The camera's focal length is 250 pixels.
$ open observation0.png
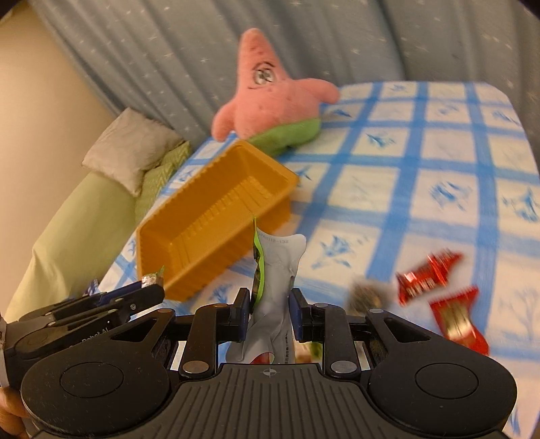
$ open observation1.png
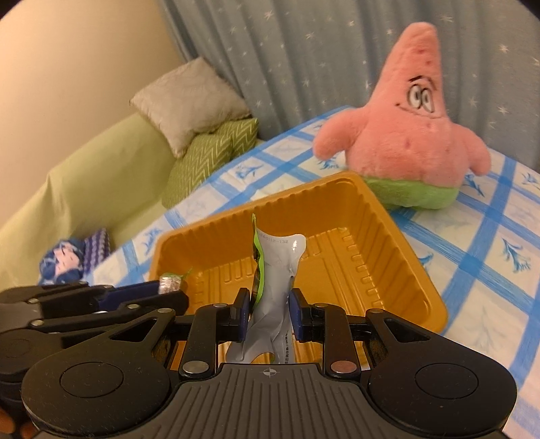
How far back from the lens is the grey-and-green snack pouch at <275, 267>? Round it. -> 13 centimeters
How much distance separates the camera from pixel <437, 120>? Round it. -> 22 centimeters
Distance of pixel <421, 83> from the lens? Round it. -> 22 centimeters
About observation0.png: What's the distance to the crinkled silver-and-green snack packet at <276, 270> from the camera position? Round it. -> 13 centimeters
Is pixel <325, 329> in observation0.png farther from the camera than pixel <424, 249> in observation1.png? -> No
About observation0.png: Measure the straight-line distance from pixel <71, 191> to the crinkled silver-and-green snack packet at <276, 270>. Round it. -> 161 centimeters
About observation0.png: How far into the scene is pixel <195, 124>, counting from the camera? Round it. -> 117 centimeters
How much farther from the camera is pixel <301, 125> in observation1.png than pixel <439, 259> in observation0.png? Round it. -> 38 centimeters
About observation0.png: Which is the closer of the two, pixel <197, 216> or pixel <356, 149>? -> Pixel <356, 149>
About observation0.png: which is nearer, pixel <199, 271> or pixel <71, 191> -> Pixel <199, 271>
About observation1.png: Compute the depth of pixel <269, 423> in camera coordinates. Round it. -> 4 centimeters
